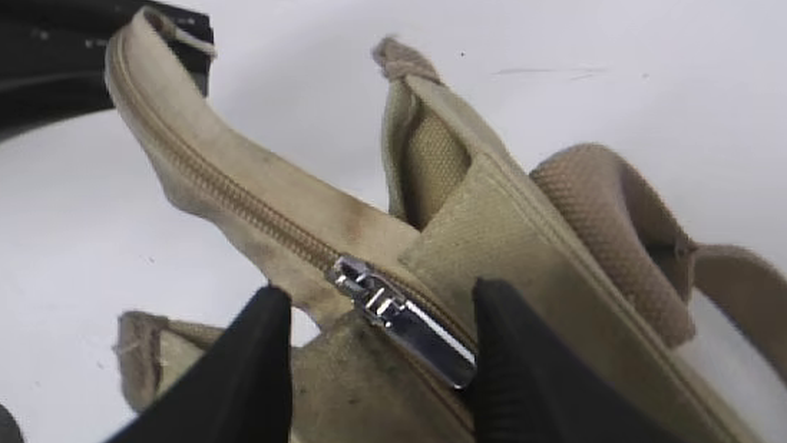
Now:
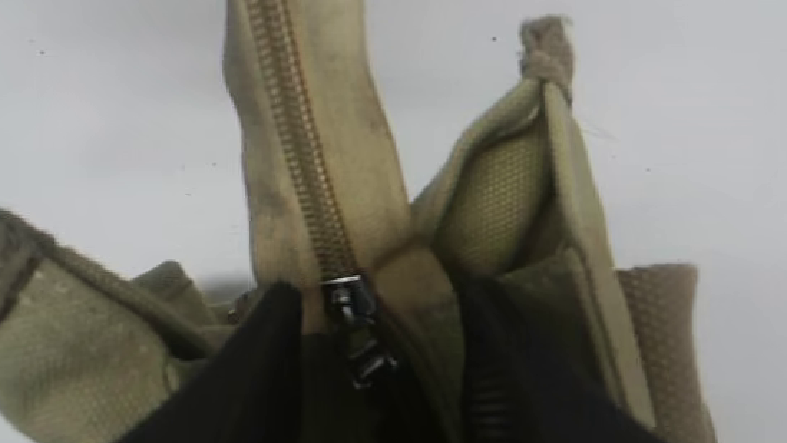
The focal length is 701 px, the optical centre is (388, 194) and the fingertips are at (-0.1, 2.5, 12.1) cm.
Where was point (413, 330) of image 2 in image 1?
[403, 276]
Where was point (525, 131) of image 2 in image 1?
[420, 114]
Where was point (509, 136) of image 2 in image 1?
[414, 123]
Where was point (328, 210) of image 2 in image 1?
[300, 236]
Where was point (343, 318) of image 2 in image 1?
[350, 289]
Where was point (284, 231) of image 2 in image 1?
[283, 263]
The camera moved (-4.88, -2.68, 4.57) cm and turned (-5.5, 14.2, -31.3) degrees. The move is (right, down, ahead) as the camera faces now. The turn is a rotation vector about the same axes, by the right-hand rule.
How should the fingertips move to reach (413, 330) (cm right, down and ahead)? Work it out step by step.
In image 1: (403, 276)
Lens distortion: small
Corrected for the turn = (403, 276) rotated by (5.5, -14.2, 31.3) degrees = (207, 161)
Parallax in x = 207 - 413 = -206 px
Pixels from centre = 207 - 388 = -181 px
Depth = (focal length * move right - pixels from centre * move ahead) / parallax = (701 * (-4.88) - (-181) * 4.57) / (-206) = (-3420.88 - (-827.17)) / (-206) = -2593.71 / (-206) = 12.6 cm
Right of the camera = (x - centre x) * depth / focal length = (413 - 388) * 12.6 / 701 = 0.4 cm
Down from the camera = (y - centre y) * depth / focal length = (330 - 194) * 12.6 / 701 = 2.4 cm
From the fingertips = (right, down, depth) - fingertips = (0.4, 2.4, 12.6) - (-0.1, 2.5, 12.1) = (0.5, -0.1, 0.5) cm
Between the fingers? yes
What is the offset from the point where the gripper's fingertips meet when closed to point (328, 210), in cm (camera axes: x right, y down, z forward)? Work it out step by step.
In image 1: (300, 236)
Lens distortion: small
Corrected for the turn = (300, 236) rotated by (5.5, -14.2, 31.3) degrees = (131, 68)
Parallax in x = 131 - 328 = -197 px
Pixels from centre = 131 - 388 = -257 px
Depth = (focal length * move right - pixels from centre * move ahead) / parallax = (701 * (-4.88) - (-257) * 4.57) / (-197) = (-3420.88 - (-1174.49)) / (-197) = -2246.39 / (-197) = 11.4 cm
Right of the camera = (x - centre x) * depth / focal length = (328 - 388) * 11.4 / 701 = -1.0 cm
Down from the camera = (y - centre y) * depth / focal length = (210 - 194) * 11.4 / 701 = 0.3 cm
From the fingertips = (right, down, depth) - fingertips = (-1.0, 0.3, 11.4) - (-0.1, 2.5, 12.1) = (-0.9, -2.2, -0.7) cm
Between the fingers? no
